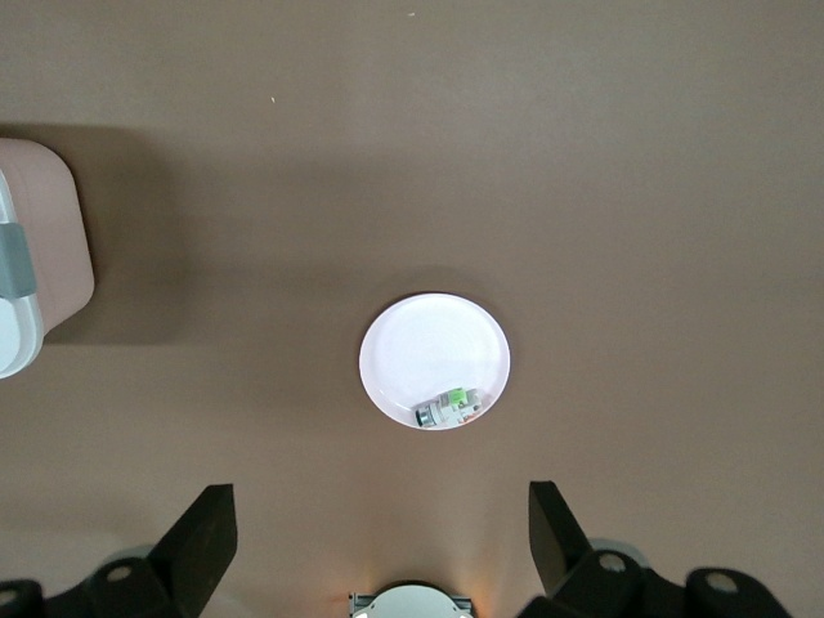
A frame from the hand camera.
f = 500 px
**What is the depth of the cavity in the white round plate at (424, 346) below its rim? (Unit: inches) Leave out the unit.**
0.4

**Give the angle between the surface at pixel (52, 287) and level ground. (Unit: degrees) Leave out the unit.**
84

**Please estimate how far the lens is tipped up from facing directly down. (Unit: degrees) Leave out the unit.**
19

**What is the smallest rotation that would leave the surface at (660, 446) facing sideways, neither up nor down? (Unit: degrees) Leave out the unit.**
90

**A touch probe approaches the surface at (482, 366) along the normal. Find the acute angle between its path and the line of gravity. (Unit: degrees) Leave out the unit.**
2

